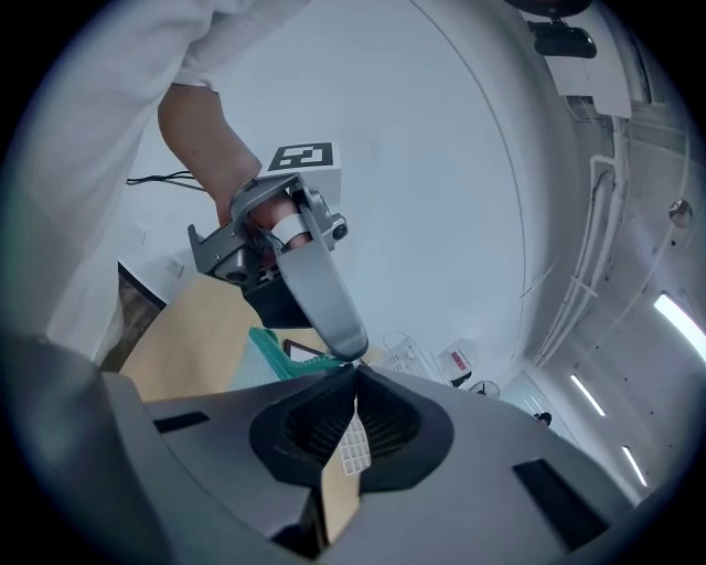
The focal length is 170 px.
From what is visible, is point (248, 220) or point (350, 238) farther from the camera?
point (350, 238)

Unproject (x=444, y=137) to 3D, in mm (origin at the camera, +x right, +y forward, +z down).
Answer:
(411, 569, -673)

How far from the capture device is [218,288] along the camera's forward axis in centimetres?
37.5

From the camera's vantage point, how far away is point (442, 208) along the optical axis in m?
0.76

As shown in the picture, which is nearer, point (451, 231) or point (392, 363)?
point (392, 363)

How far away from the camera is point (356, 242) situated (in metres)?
0.77

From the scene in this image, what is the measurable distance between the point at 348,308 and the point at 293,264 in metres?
0.04

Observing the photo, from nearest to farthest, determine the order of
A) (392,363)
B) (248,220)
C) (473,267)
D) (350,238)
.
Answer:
(248,220) → (392,363) → (350,238) → (473,267)

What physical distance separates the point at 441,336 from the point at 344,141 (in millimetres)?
1554

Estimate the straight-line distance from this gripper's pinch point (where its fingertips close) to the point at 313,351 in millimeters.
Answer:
451

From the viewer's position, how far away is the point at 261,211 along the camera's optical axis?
0.11 meters

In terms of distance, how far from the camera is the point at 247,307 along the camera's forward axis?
42.2 cm

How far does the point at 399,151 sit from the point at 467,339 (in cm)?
174.1

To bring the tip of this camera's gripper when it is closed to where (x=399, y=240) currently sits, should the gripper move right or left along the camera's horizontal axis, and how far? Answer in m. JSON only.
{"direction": "right", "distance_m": 0.231}

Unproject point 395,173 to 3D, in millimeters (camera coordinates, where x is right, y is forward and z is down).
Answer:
(174, 634, -471)

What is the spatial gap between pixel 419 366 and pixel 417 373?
0.02m

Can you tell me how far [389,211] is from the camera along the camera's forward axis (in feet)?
2.36

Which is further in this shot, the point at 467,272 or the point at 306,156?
the point at 467,272

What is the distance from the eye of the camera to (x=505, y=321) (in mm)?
1629

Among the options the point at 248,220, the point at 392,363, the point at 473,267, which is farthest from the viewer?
the point at 473,267

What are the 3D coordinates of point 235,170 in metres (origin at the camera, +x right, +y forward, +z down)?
(-0.110, 0.116, -0.103)

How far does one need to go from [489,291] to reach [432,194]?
105.4 cm

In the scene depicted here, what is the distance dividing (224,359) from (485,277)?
1.54 meters

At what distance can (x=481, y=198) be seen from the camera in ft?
2.49

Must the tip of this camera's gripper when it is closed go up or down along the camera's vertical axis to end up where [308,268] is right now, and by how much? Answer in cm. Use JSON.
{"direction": "up", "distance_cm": 6.2}

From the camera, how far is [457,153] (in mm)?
617

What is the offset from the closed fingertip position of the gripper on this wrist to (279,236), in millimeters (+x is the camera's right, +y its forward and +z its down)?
(-46, 2, -85)
